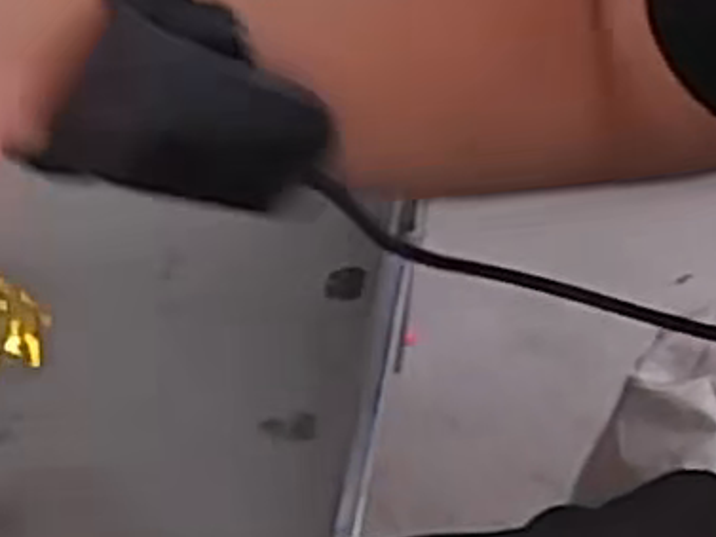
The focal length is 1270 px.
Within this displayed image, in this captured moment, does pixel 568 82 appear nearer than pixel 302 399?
Yes

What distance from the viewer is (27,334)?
40.6 cm

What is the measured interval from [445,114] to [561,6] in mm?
53

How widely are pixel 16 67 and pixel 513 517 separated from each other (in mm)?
945

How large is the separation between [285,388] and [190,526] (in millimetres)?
60

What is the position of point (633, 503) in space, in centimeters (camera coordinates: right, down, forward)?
(10.8, 9.3, 50.1)

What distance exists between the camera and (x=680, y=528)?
47.0cm

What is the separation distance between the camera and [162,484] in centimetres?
37.4

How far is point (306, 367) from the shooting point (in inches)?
16.25

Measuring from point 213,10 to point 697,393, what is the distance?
509 mm

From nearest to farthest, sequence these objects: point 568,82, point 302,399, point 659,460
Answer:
1. point 568,82
2. point 302,399
3. point 659,460

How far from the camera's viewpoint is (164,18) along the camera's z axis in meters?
0.30

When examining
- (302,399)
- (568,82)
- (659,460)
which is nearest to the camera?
(568,82)

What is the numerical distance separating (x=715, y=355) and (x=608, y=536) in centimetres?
28.6

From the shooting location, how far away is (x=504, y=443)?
119.6 cm

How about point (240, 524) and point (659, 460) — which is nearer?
point (240, 524)

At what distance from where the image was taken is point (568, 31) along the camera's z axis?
37.0cm

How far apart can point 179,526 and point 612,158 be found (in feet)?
0.57

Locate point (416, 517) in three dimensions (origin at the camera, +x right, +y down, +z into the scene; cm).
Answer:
(5.4, 22.9, 116.5)

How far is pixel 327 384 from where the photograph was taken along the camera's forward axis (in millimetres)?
408

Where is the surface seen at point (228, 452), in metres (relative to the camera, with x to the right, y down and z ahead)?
(-0.040, 0.057, 0.386)

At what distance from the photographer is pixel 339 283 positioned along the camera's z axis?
438 mm
